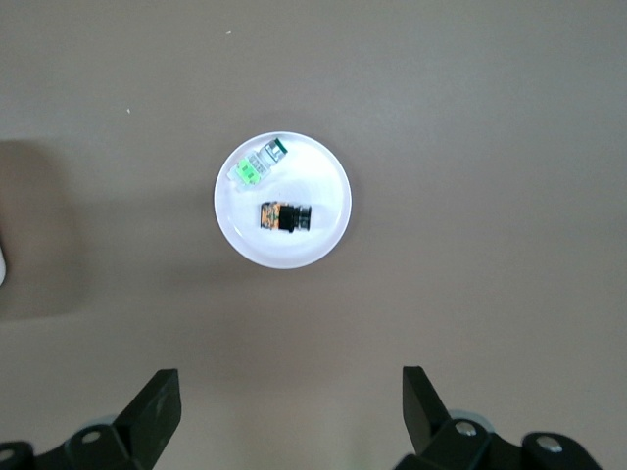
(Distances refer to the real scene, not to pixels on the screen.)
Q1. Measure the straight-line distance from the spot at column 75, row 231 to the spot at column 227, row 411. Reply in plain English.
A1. Estimated: 0.357 m.

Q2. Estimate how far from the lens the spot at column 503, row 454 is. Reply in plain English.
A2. Estimated at 0.099 m.

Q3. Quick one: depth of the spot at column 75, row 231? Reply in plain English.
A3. About 0.538 m.

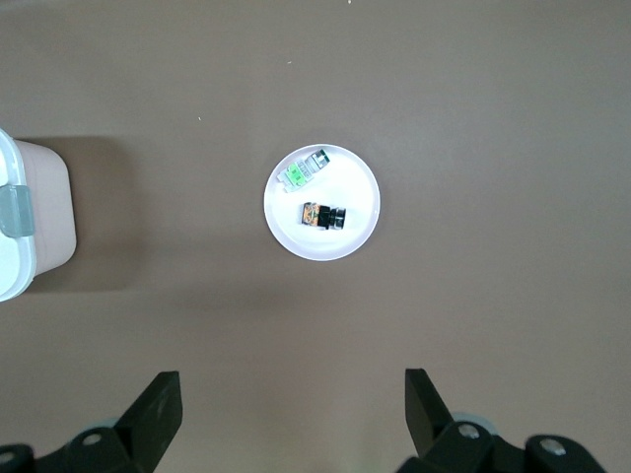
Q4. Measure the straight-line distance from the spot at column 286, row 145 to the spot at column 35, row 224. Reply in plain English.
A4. Estimated: 0.371 m.

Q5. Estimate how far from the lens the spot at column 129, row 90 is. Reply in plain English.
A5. Estimated at 0.603 m.

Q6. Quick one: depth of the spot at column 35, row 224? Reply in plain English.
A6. About 0.513 m.

